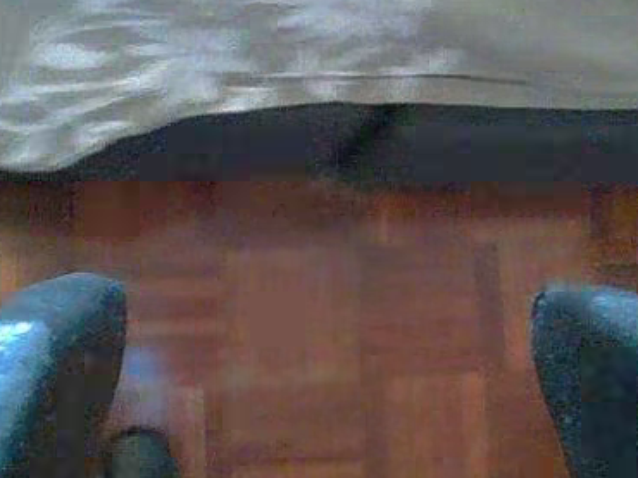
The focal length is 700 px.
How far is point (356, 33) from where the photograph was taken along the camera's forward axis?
0.359m

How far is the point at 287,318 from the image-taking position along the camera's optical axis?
0.683 m

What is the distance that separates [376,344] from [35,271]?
0.340 meters

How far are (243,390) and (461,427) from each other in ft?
0.741

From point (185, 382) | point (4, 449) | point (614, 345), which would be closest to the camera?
point (4, 449)

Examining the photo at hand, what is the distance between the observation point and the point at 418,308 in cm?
70.6

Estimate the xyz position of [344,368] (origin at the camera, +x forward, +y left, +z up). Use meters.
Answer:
(0.689, -0.023, -0.130)

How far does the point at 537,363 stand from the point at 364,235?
0.600 metres

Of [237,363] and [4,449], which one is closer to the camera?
[4,449]

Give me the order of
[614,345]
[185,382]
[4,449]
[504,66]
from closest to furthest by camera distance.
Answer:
[4,449] < [614,345] < [504,66] < [185,382]

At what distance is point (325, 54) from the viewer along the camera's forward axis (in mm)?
377

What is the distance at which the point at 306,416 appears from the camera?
26.72 inches

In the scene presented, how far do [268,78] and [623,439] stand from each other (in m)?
0.346

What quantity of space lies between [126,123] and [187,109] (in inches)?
1.40

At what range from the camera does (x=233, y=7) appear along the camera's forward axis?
12.94 inches

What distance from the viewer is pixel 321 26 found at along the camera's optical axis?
35.1cm

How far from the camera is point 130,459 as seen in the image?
0.621 metres

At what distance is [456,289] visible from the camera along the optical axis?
71.5 centimetres

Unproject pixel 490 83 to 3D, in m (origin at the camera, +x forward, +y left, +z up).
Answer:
(0.422, -0.103, 0.094)

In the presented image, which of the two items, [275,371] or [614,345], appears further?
[275,371]

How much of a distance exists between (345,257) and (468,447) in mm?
232

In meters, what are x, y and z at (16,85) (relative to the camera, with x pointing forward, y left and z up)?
(0.352, 0.156, 0.079)
